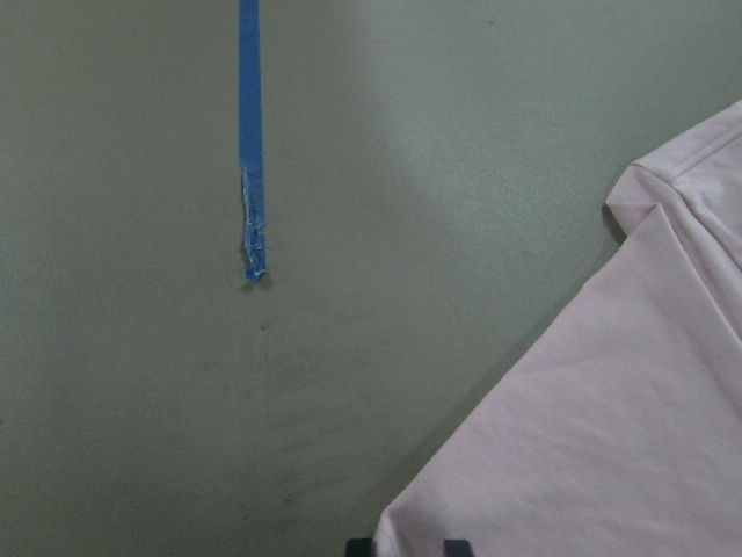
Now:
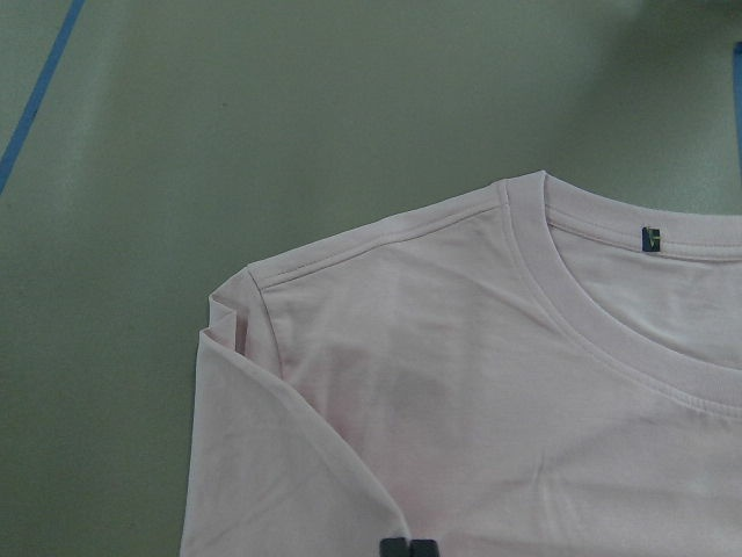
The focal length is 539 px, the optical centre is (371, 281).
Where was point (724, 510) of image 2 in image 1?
out of view
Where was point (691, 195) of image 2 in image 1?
out of view
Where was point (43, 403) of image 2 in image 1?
[464, 364]
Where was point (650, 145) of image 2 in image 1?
out of view
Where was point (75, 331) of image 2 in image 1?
[456, 272]
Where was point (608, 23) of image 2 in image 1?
out of view
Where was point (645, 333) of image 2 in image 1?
out of view
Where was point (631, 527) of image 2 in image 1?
out of view
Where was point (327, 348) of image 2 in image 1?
out of view
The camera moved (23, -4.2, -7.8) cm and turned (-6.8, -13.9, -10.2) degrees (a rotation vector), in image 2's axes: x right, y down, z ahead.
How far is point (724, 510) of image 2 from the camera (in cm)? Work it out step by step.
Match in image 1: out of view, so can't triangulate
Estimated depth ≈ 21.2 cm
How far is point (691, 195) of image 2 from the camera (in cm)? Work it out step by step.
Match in image 1: out of view, so can't triangulate
Estimated depth ≈ 26.2 cm
